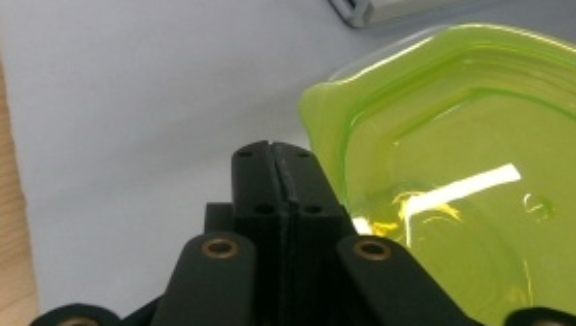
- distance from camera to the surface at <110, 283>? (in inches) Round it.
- Estimated at 5 in.
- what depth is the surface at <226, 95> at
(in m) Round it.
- Roughly 0.18 m.
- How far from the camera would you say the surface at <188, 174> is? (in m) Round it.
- Close to 0.16 m.
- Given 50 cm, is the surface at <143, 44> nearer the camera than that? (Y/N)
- Y.
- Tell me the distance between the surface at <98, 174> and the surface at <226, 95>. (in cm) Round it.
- Approximately 6 cm.
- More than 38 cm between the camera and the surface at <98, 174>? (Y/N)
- N.
